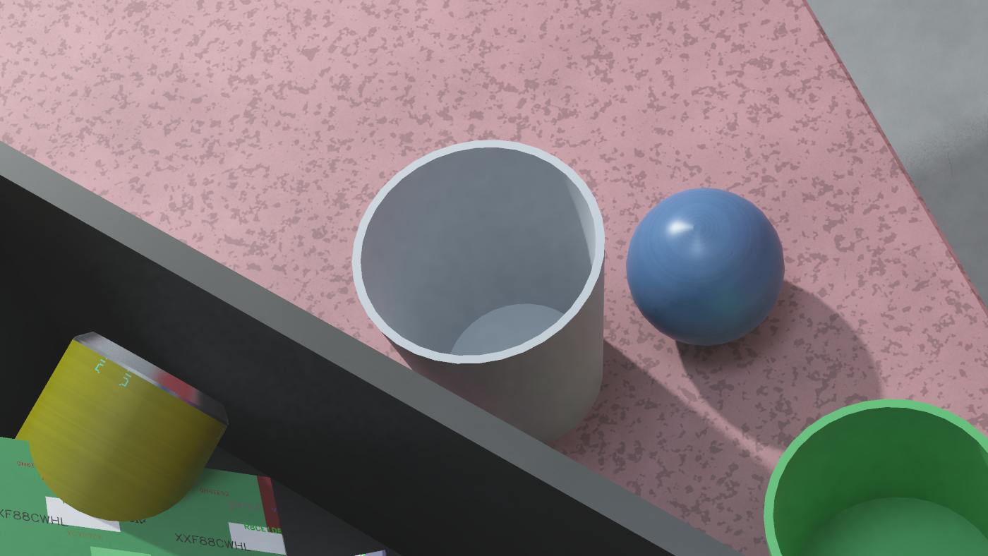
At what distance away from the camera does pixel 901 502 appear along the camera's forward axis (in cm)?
91.2

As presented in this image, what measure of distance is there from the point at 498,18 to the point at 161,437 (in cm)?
33.2

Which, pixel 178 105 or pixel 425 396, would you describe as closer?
pixel 425 396

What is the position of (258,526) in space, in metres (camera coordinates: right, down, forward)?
(-0.071, 0.074, 0.787)

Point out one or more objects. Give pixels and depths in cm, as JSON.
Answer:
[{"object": "cup", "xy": [491, 280], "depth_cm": 96.3}]

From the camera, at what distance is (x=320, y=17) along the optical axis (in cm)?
105.9

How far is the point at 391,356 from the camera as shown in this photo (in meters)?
0.978

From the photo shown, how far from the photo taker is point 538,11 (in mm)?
1043

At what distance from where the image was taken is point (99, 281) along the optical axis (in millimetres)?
874

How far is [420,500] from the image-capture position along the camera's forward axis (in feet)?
2.810

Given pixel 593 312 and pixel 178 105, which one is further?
pixel 178 105

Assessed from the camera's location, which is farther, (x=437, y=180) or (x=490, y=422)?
(x=437, y=180)

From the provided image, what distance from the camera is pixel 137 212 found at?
1.028 m

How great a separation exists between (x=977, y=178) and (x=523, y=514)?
99.3 cm

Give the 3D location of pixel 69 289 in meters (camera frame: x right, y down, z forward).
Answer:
(-0.147, 0.004, 0.909)

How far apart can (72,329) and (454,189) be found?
6.00 inches

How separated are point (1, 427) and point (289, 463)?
0.389 feet

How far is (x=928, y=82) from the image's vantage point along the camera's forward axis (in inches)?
69.73
